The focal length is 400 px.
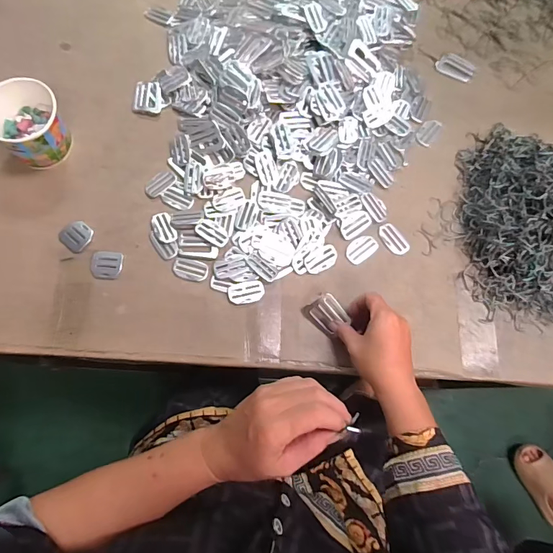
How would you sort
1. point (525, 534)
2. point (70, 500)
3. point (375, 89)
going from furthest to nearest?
1. point (525, 534)
2. point (375, 89)
3. point (70, 500)

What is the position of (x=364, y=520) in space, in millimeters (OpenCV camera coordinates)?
(116, 327, 531)

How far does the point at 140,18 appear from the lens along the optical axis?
0.635 m

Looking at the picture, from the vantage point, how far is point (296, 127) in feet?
1.918

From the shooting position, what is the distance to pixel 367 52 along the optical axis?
2.003 ft

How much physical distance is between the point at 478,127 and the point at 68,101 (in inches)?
23.65

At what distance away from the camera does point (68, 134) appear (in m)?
0.551

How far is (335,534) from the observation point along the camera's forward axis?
45.0 centimetres

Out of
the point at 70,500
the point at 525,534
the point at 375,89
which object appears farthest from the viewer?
the point at 525,534

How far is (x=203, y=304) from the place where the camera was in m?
0.509

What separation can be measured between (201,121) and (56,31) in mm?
288

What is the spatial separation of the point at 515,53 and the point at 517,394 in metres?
1.168

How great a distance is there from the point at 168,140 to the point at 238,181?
0.121 m

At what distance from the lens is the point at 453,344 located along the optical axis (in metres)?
0.526

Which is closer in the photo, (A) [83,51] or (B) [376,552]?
(B) [376,552]

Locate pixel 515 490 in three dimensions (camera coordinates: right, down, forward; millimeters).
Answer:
(751, 681, 1302)

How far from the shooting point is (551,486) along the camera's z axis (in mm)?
1228

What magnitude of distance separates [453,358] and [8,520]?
50.5 cm

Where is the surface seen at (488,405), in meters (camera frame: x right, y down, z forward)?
(0.665, 0.409, 1.305)

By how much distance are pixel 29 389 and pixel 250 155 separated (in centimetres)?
107.8

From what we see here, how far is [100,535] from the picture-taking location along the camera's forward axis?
31.5 cm

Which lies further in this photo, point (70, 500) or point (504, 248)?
point (504, 248)

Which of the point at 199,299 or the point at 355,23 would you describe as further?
the point at 355,23
